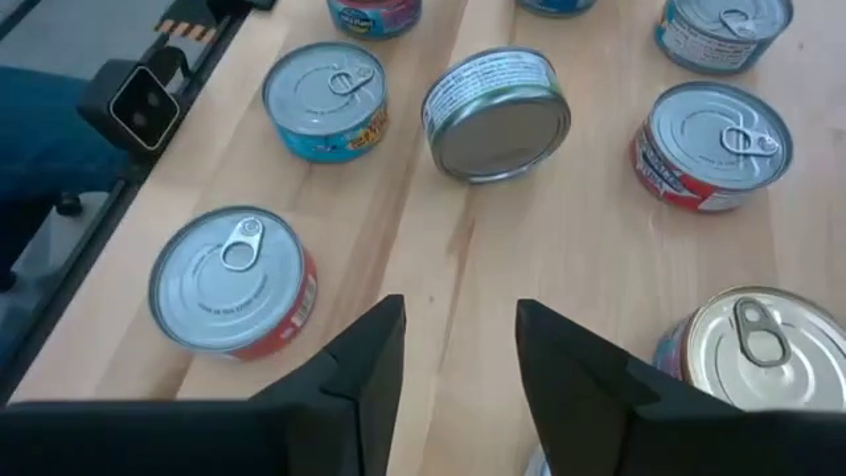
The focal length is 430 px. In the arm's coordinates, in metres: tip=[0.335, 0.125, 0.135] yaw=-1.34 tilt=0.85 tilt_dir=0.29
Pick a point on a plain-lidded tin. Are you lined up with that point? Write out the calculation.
Plain-lidded tin: at (233, 278)
Spot straight below the gripper: (463, 396)
Error right in the image ≈ -0.126 m
Error up in the image ≈ 0.058 m
Image right, in the arm's axes = (cos(yaw), sin(yaw)) = (cos(-1.34), sin(-1.34)) = (0.229, -0.973)
Image up, in the arm's axes = (-sin(yaw), cos(yaw)) = (0.973, 0.229)
Move = error right × image right + error up × image up = -0.126 × (0.229, -0.973) + 0.058 × (0.973, 0.229) = (0.028, 0.136) m
Goal = tip + move = (0.335, 0.125) + (0.028, 0.136) = (0.363, 0.261) m
Length of the move = √(0.028² + 0.136²) = 0.139 m
Lined up (within 0.02 m)? 0.139 ≥ 0.02, so no
